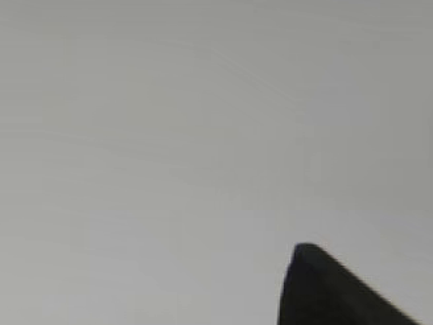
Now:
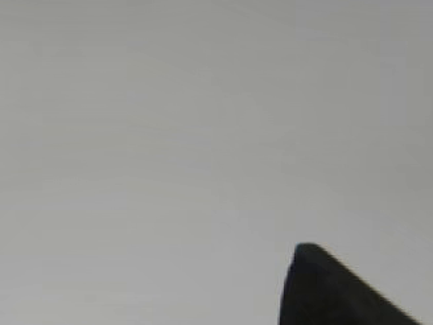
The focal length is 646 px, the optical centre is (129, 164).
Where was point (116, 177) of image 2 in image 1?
[103, 176]
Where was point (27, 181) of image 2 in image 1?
[13, 173]
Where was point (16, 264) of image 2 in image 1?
out of view
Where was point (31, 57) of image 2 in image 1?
[25, 49]
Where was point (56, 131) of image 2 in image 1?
[45, 125]
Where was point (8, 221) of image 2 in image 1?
out of view
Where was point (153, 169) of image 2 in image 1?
[141, 171]
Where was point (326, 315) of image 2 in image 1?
on the gripper
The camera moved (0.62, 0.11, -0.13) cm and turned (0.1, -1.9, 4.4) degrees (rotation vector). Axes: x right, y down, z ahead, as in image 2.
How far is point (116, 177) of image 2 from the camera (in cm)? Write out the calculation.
Same point in image 1: (103, 176)
Lens distortion: small
Without the rotation = (103, 176) rotated by (-0.1, 1.9, -4.4) degrees = (125, 178)
Parallax in x = 125 − 116 = 9 px, too small to triangulate
Depth by eye ≈ 40.4 cm
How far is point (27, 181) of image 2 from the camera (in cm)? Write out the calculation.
Same point in image 1: (13, 173)
Lens distortion: small
Without the rotation = (13, 173) rotated by (-0.1, 1.9, -4.4) degrees = (36, 182)
Parallax in x = 36 − 27 = 9 px, too small to triangulate
Depth by eye ≈ 40.2 cm
